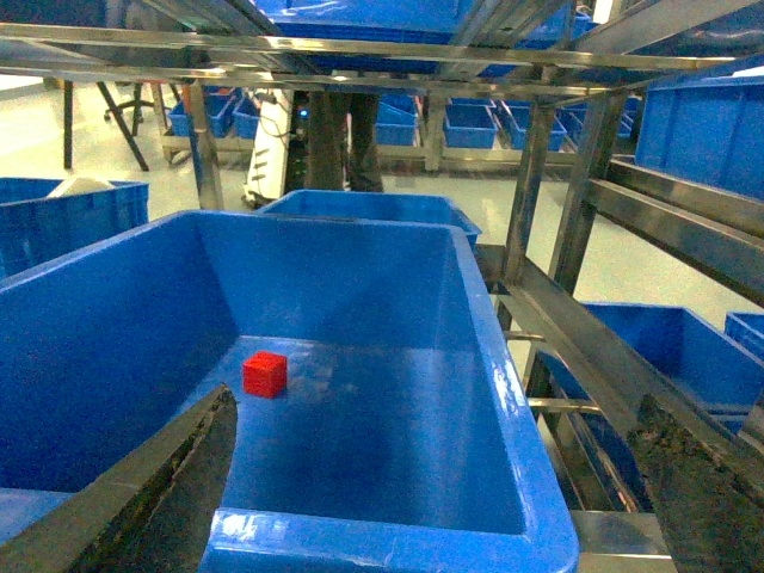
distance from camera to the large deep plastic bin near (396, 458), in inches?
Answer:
17.6 inches
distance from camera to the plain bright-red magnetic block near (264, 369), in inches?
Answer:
20.1 inches
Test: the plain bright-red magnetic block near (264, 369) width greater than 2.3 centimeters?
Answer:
Yep
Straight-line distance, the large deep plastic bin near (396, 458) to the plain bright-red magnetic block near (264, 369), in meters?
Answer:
0.171 meters
